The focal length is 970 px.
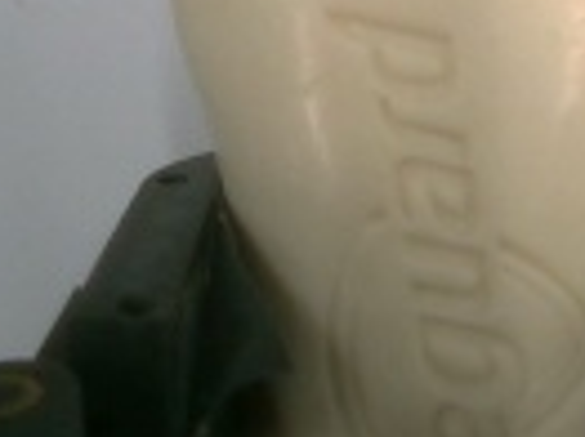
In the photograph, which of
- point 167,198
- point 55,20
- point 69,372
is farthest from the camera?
point 55,20

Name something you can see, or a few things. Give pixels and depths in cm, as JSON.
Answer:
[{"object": "cream soap bar", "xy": [462, 162], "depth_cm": 7.9}]

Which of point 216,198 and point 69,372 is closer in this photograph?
point 69,372

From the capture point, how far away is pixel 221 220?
0.09 meters

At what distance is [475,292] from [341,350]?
12mm

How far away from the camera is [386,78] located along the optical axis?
79 mm

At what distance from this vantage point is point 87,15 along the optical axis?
131mm

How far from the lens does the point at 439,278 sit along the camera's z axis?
0.266 ft

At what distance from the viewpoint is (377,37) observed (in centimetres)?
7.8

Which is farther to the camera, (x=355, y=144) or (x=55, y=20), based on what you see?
(x=55, y=20)

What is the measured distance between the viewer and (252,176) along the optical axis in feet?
0.28

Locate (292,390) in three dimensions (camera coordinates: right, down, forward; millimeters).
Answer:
(0, 15, 86)

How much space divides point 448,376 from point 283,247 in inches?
0.71

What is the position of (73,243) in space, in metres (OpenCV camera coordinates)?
(-0.030, 0.003, 0.136)

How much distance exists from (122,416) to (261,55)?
3.1 centimetres

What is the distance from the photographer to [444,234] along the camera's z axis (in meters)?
0.08

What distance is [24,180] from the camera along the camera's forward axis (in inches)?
5.36
